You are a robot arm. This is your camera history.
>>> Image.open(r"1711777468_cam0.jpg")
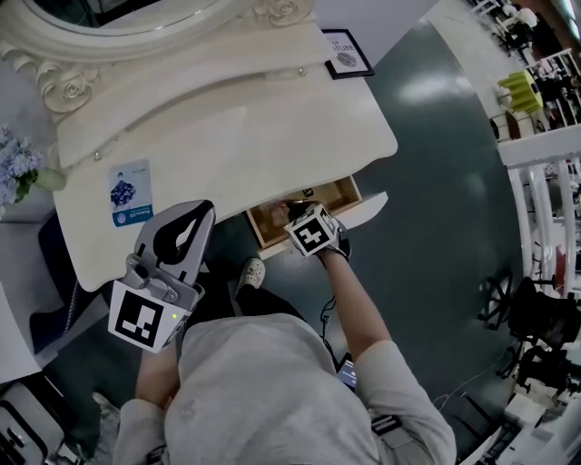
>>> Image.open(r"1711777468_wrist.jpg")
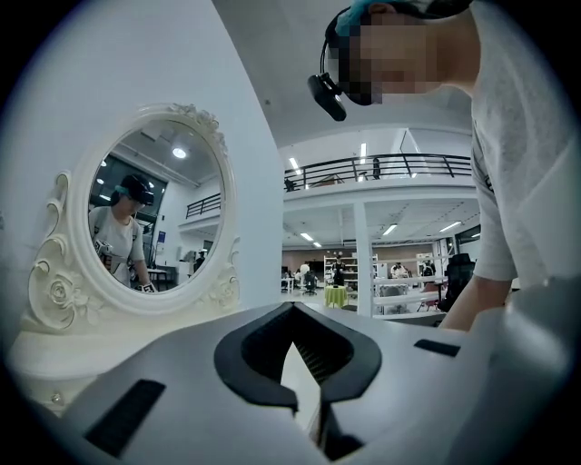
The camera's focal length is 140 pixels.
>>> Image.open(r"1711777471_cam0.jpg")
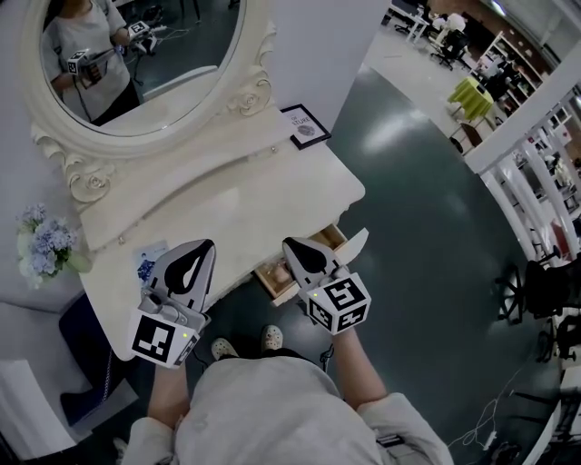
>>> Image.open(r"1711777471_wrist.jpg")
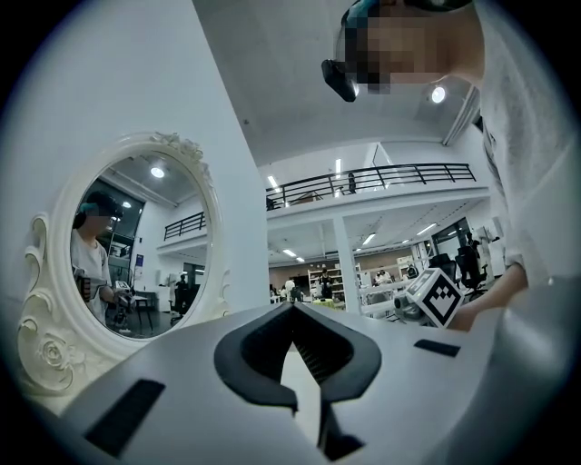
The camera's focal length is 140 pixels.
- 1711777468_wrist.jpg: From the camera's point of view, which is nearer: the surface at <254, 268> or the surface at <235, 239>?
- The surface at <235, 239>
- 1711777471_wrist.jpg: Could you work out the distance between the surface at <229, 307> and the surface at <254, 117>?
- 450.4 cm
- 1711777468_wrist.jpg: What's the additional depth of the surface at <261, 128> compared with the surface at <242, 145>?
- 25.9 cm
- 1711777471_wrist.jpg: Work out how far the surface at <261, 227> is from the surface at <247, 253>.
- 39.3 cm
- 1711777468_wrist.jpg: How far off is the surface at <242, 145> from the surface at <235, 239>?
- 51.4 cm
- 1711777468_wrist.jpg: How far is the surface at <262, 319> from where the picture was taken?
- 7.3 cm
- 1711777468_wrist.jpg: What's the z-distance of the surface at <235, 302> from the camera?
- 51.5 cm
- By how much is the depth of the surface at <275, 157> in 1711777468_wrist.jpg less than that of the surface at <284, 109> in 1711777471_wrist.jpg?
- 177.6 cm
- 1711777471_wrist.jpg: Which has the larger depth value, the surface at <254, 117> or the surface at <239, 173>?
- The surface at <254, 117>
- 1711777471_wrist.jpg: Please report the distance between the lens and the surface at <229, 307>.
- 51.0 cm
